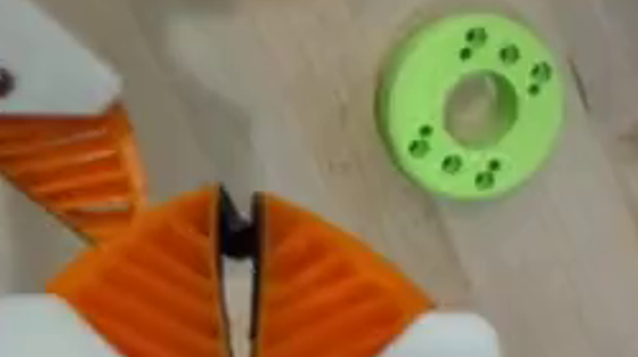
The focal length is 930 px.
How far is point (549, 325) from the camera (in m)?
0.49
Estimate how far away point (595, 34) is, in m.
0.46
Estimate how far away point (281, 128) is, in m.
0.44
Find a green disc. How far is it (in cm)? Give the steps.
Pixel: (473, 49)
Edge pixels: (378, 105), (562, 105)
Size in pixels = 562 − 378 = 184 px
Real size ≈ 9.0 cm
Depth = focal length × real size ÷ size in pixels = 930 × 9.0 ÷ 184 = 45.5 cm
